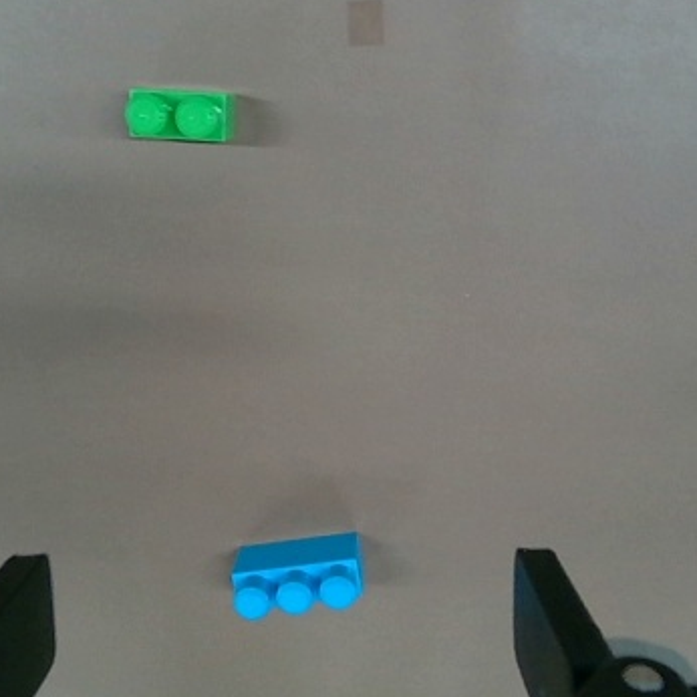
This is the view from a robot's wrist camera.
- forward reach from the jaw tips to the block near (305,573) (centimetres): 39.1
